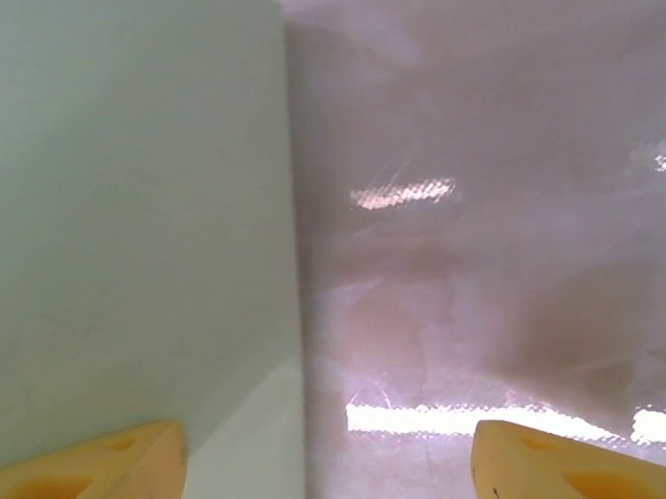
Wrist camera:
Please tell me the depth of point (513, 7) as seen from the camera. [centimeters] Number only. 9.1
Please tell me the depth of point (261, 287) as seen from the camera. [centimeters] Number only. 10.0
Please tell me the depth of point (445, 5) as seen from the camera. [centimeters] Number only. 9.5
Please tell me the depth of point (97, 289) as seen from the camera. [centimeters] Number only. 7.8
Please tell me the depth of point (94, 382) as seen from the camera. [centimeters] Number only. 7.9
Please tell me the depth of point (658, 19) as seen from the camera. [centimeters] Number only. 8.3
